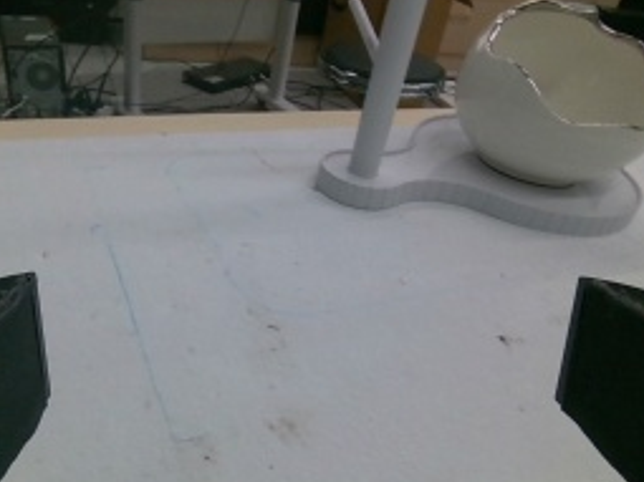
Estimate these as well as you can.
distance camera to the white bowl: 16.8 inches
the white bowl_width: 4.8 inches
